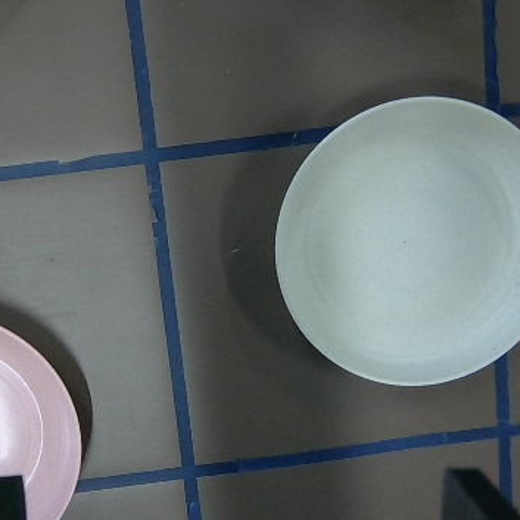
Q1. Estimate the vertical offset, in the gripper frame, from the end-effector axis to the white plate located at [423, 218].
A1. In end-effector coordinates, the vertical delta from the gripper's pointing axis to the white plate located at [423, 218] is 1.5 inches up.

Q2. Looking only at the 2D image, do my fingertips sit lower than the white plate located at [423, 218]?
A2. Yes.

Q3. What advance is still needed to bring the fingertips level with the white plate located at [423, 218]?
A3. The approach depth from the fingertips to the white plate located at [423, 218] is about 13.2 inches.

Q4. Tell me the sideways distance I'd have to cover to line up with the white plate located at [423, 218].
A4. Lining my fingers up with the white plate located at [423, 218] takes a sideways move of 6.3 inches right.

